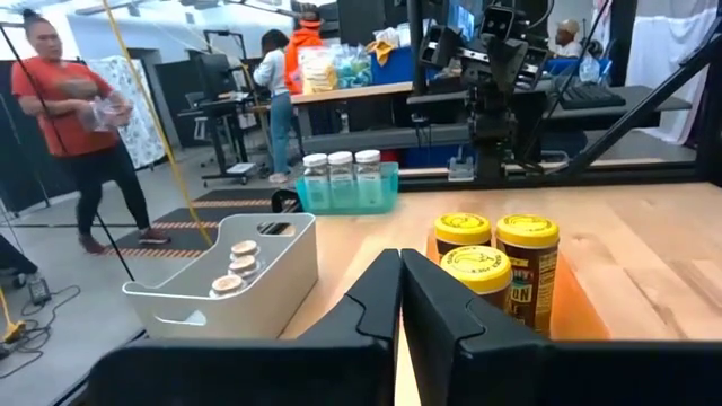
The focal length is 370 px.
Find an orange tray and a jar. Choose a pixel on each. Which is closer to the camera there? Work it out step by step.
Orange tray: at (578, 325), depth ≈ 33.9 cm
Jar: at (477, 264), depth ≈ 25.3 cm
Compare the depths: 25.3 < 33.9
Closer: jar
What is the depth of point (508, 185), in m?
0.720
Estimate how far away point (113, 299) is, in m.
2.173
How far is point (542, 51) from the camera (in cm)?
50.7
